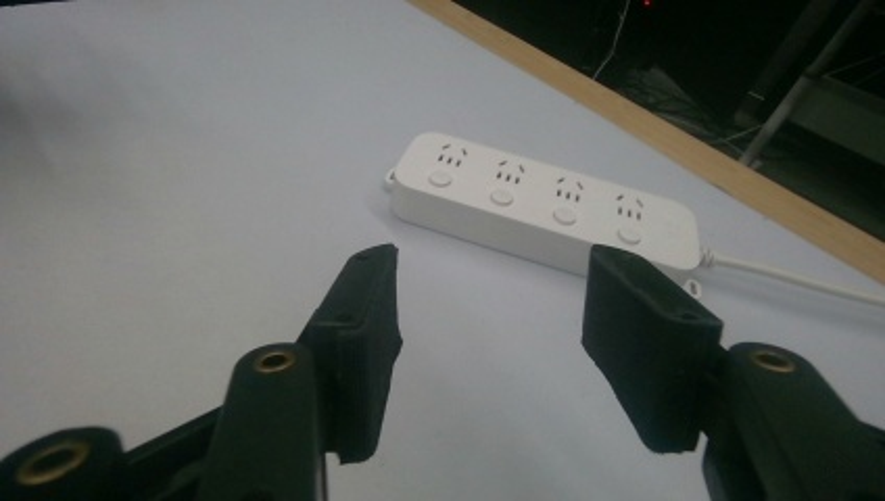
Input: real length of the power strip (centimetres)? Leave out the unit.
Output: 20.0
